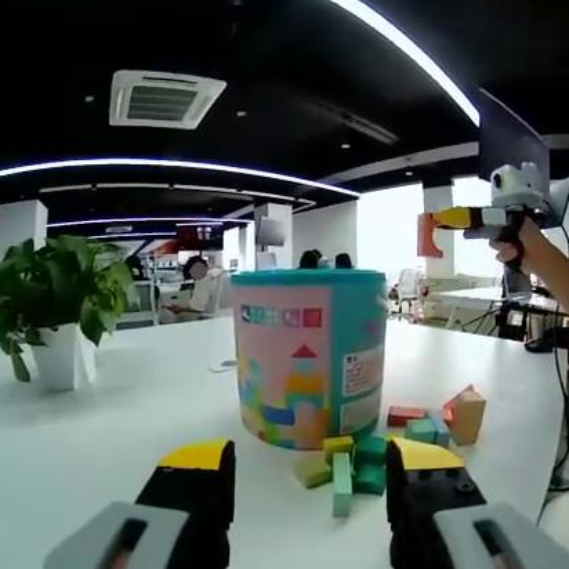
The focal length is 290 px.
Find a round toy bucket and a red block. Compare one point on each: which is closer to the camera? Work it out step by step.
Round toy bucket: pixel (310, 326), depth ≈ 29.0 cm
Red block: pixel (399, 415), depth ≈ 36.4 cm
Comparison: 29.0 < 36.4
Answer: round toy bucket
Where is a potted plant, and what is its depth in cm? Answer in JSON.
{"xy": [53, 299], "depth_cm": 34.0}
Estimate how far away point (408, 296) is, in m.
4.518
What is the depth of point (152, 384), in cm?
49.4
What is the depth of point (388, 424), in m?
0.365
